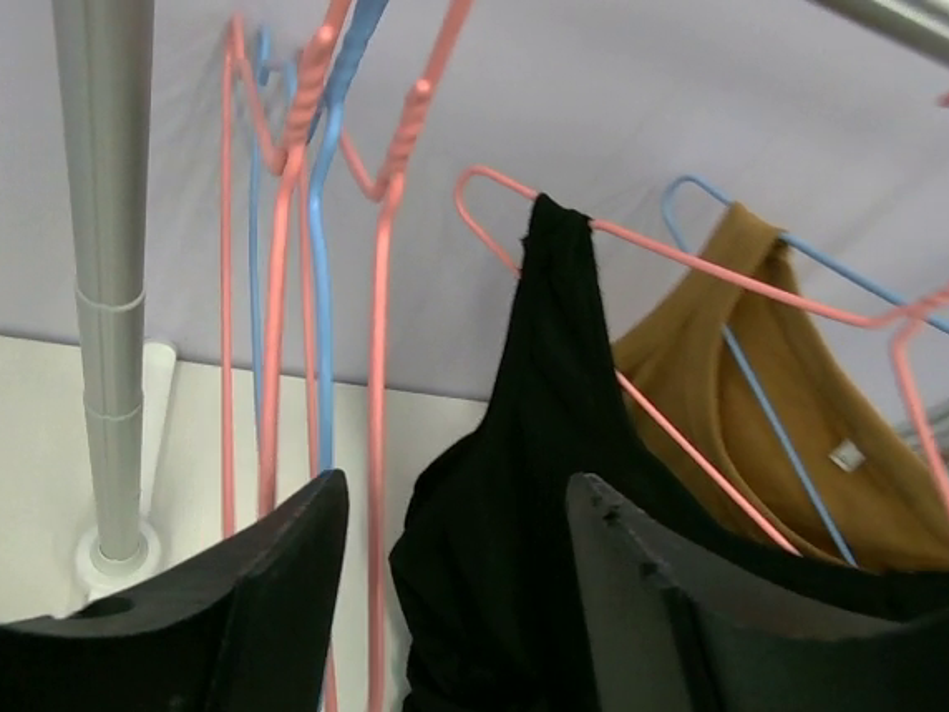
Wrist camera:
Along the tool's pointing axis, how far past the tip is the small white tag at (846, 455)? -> Around 13.3 cm
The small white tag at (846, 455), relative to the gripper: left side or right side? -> Right
